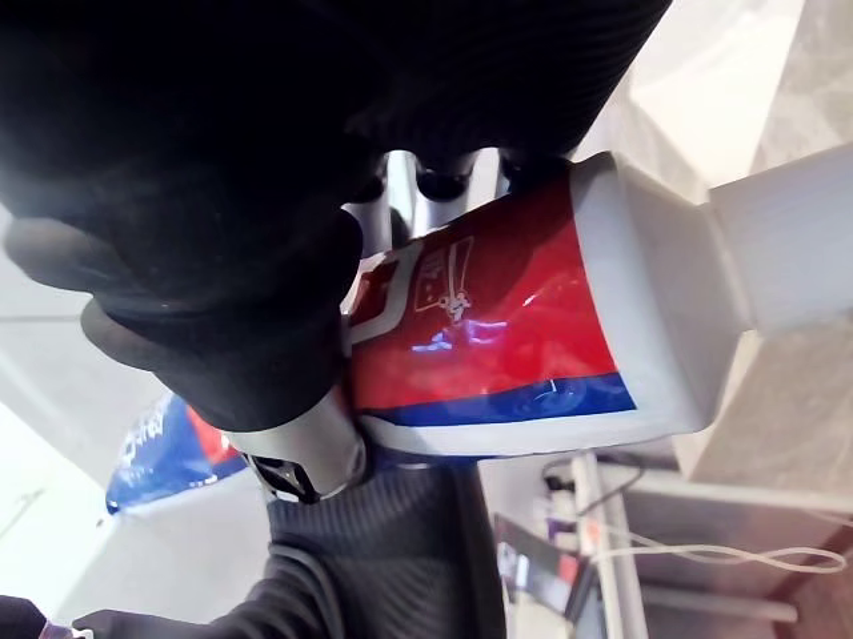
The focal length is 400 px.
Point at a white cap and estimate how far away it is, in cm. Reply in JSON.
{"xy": [785, 240], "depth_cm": 6.8}
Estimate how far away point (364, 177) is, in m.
0.068
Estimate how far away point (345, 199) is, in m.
0.065
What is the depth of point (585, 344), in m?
0.069
